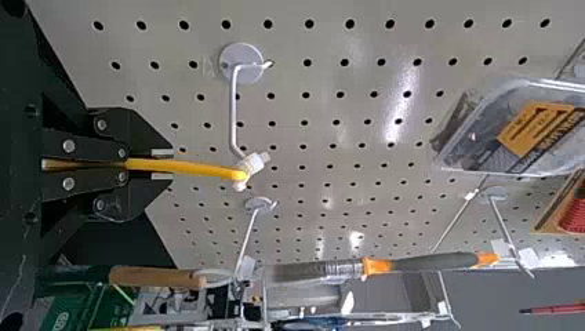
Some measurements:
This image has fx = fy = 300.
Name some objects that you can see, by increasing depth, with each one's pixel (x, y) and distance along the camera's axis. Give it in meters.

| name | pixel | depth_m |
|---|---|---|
| metal pegboard hook | [239, 62] | 0.224 |
| orange and black file | [356, 268] | 0.277 |
| metal pegboard hook | [255, 206] | 0.350 |
| metal pegboard hook | [498, 193] | 0.362 |
| metal pegboard hook | [472, 195] | 0.363 |

